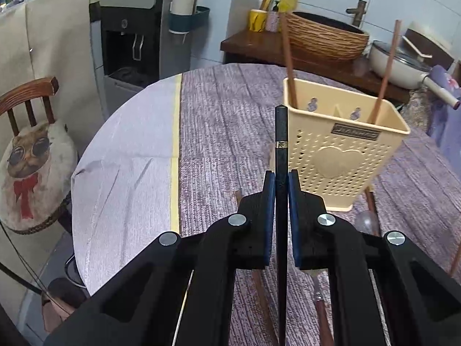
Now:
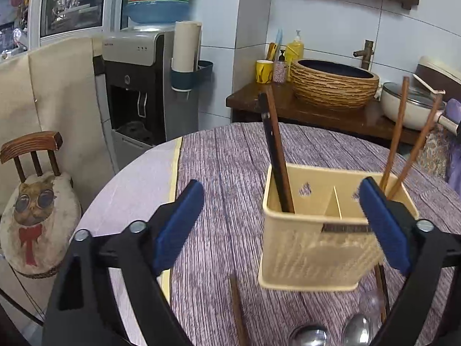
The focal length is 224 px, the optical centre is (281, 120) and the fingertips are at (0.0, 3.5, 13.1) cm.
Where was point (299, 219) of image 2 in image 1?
[316, 116]
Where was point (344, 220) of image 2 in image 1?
[351, 121]
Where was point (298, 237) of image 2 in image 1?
[311, 137]
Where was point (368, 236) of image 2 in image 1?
[368, 144]
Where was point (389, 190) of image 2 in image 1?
[381, 117]
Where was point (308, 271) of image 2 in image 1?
[314, 180]
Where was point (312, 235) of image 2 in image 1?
[324, 136]
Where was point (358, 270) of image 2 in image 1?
[355, 185]
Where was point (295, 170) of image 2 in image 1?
[304, 84]
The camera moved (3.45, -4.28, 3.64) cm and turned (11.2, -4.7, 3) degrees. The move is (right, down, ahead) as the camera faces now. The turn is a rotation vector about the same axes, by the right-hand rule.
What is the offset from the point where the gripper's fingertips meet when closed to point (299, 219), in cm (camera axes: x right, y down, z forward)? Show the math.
Match in image 1: (316, 116)
Lens distortion: too large to triangulate
Depth ≈ 15.9 cm
Right of the camera ≈ 1.4 cm
Down from the camera ≈ 7.6 cm
From the fingertips = (right, down, depth) - fingertips = (1.4, 7.6, 15.9) - (0.0, 3.5, 13.1) = (1.4, 4.1, 2.8) cm
Between the fingers? no
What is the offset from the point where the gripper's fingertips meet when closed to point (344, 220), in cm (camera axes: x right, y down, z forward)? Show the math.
Match in image 1: (351, 121)
Lens distortion: too large to triangulate
Depth ≈ 16.0 cm
Right of the camera ≈ 4.9 cm
Down from the camera ≈ 7.9 cm
From the fingertips = (right, down, depth) - fingertips = (4.9, 7.9, 16.0) - (0.0, 3.5, 13.1) = (4.9, 4.4, 2.9) cm
Between the fingers? no
